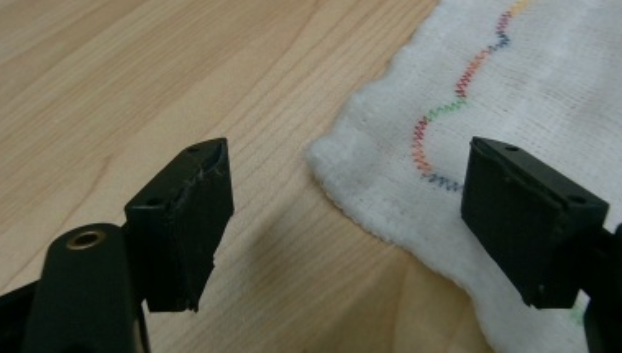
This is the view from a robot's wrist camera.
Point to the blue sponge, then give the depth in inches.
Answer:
not in view
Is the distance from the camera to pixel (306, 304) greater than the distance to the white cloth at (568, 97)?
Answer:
no
